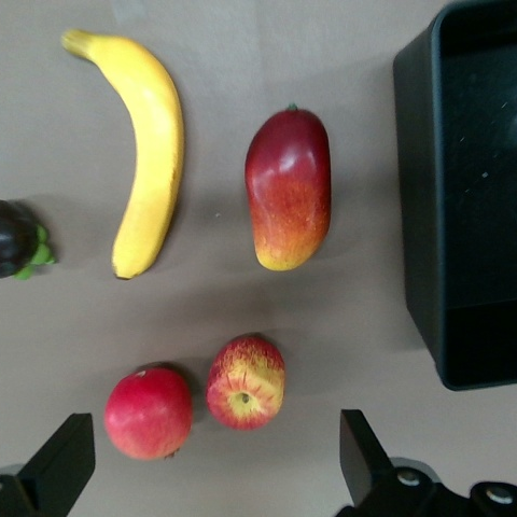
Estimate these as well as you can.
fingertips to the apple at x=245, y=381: 7 inches
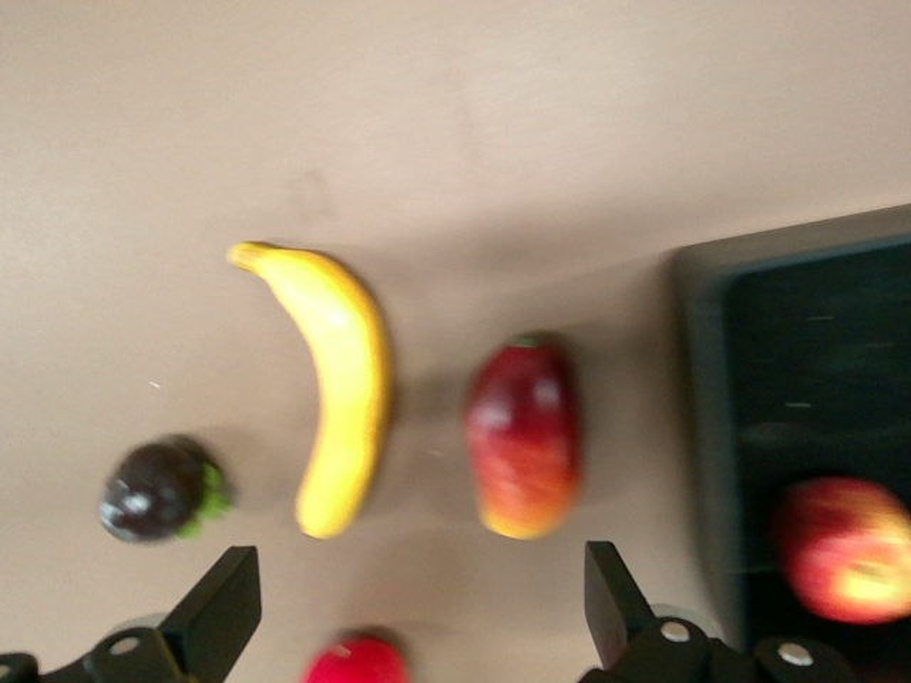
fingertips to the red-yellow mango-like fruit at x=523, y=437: 5 inches
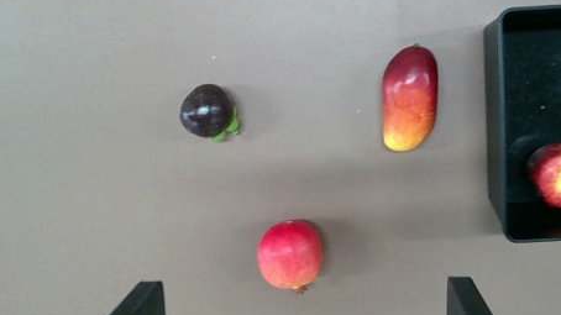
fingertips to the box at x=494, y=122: 16 inches
